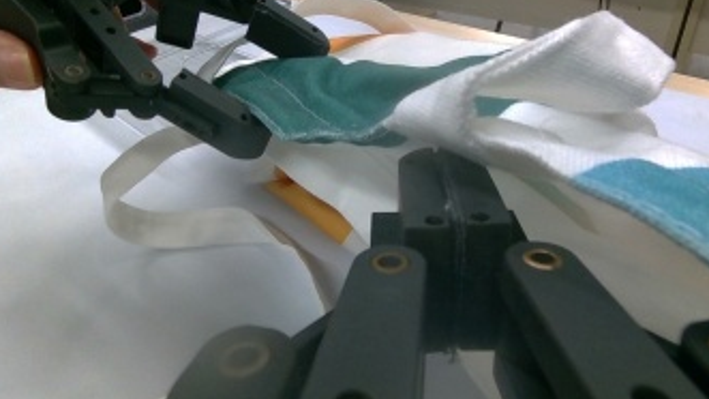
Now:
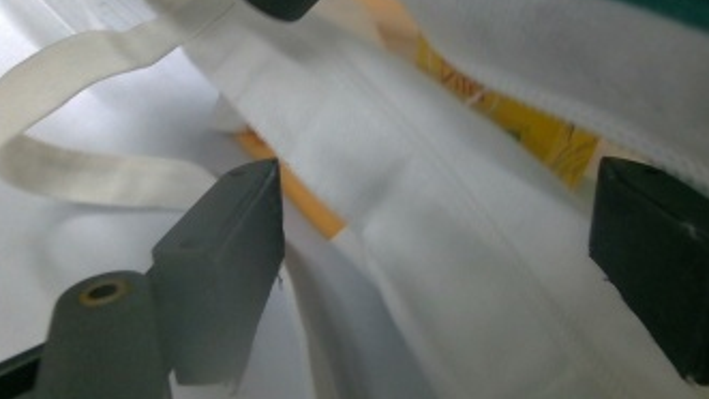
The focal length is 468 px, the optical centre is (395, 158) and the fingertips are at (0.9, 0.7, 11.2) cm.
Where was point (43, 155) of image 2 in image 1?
[136, 216]
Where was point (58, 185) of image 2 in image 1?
[148, 237]
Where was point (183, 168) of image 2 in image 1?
[231, 212]
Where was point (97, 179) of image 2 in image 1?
[172, 229]
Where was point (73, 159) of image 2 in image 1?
[155, 218]
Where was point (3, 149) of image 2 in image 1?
[112, 210]
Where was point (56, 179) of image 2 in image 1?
[146, 233]
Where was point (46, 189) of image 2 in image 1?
[141, 240]
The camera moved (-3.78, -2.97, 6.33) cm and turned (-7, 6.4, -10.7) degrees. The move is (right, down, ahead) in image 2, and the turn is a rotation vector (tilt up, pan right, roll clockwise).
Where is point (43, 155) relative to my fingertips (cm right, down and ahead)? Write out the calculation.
Match in image 1: (136, 216)
Lens distortion: small
With the camera's turn undone = (136, 216) rotated by (7, -6.4, 10.7) degrees = (62, 103)
Parallax in y = 103 − 155 = -52 px
Pixels from centre = 103 − 158 = -55 px
Depth = (focal length × move down − pixels from centre × move ahead) / parallax = (468 × (-2.97) − (-55) × 6.33) / (-52) = (-1389.96 − (-348.15)) / (-52) = -1041.81 / (-52) = 20.0 cm
Right of the camera ≈ -15.2 cm
Down from the camera ≈ -0.1 cm
Offset = (right, down, depth) − fingertips = (-15.2, -0.1, 20.0) − (0.9, 0.7, 11.2) = (-16.1, -0.8, 8.8) cm
Between the fingers? no
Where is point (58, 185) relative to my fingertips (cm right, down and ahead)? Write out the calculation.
Match in image 1: (148, 237)
Lens distortion: small
With the camera's turn undone = (148, 237) rotated by (7, -6.4, 10.7) degrees = (73, 128)
Parallax in y = 128 − 185 = -57 px
Pixels from centre = 128 − 158 = -30 px
Depth = (focal length × move down − pixels from centre × move ahead) / parallax = (468 × (-2.97) − (-30) × 6.33) / (-57) = (-1389.96 − (-189.9)) / (-57) = -1200.06 / (-57) = 21.1 cm
Right of the camera ≈ -15.4 cm
Down from the camera ≈ 1.3 cm
Offset = (right, down, depth) − fingertips = (-15.4, 1.3, 21.1) − (0.9, 0.7, 11.2) = (-16.3, 0.6, 9.9) cm
Between the fingers? no
